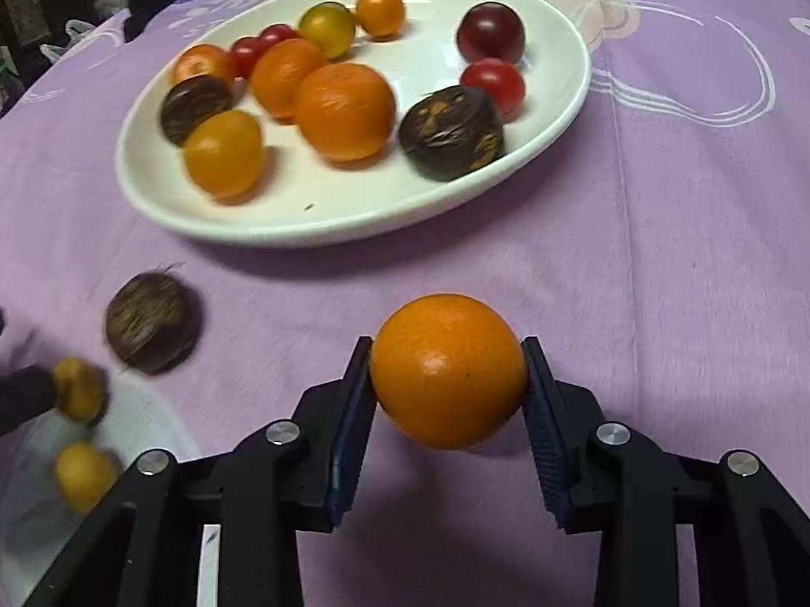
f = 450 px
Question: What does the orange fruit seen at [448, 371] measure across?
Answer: approximately 35 mm

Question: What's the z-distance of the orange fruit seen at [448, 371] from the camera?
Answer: approximately 93 mm

